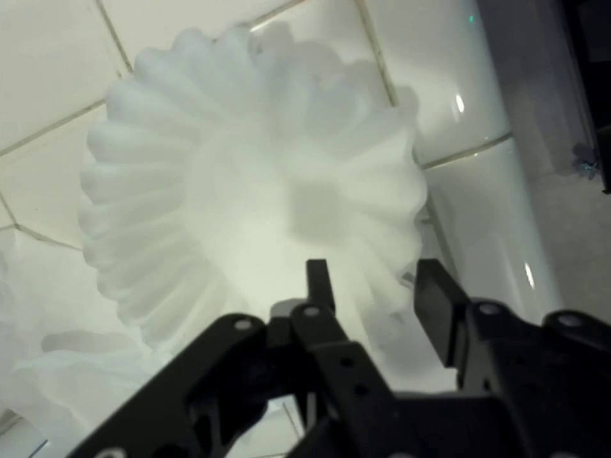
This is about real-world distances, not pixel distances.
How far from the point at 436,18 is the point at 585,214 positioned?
1033 mm

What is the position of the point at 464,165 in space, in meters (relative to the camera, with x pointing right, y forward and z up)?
(0.069, 0.207, 0.028)

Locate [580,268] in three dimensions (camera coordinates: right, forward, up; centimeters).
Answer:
(62.9, 109.4, -9.0)

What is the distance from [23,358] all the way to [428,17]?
0.290m

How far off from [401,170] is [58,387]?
0.258 m

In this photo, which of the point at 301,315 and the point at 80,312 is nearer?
the point at 301,315

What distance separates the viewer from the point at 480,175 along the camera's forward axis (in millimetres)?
207

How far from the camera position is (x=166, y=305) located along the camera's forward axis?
199mm

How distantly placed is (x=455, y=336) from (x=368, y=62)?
0.122 m

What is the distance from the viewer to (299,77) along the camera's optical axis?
0.178 meters

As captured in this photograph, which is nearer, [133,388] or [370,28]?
[370,28]

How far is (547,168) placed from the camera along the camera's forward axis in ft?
3.431

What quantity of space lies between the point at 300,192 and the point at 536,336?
0.359 feet

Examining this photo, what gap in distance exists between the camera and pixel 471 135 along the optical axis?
0.203m

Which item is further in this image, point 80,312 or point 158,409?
point 80,312

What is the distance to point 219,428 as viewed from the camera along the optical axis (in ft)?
0.348

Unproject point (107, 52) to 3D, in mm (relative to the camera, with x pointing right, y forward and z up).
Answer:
(-96, 225, 86)

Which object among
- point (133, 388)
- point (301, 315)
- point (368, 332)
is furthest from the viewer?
point (133, 388)

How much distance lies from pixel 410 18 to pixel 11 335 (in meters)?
0.280

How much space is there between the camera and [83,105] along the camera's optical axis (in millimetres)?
236

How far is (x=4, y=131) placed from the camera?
0.823 ft

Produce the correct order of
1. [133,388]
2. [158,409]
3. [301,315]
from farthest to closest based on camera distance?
[133,388], [301,315], [158,409]

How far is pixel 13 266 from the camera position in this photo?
10.42 inches
